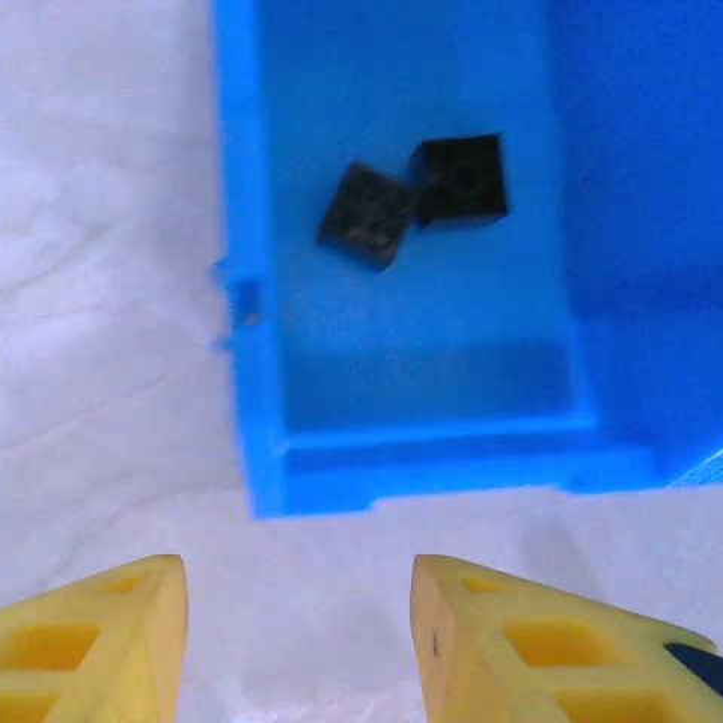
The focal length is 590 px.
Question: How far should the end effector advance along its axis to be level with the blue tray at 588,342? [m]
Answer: 0.16 meters more.

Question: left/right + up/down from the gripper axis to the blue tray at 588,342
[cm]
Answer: You'd move 13 centimeters right and 3 centimeters down.

